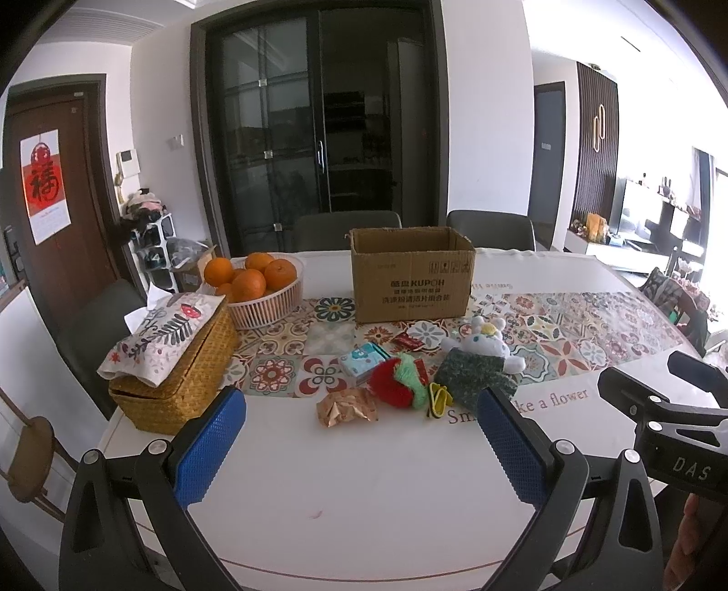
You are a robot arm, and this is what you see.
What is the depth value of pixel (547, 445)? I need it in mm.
65
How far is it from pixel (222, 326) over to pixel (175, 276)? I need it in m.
1.610
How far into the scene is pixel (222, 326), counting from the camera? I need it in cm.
46.5
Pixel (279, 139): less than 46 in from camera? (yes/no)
No.
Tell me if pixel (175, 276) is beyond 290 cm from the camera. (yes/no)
No.
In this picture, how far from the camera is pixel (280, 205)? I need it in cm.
170.3
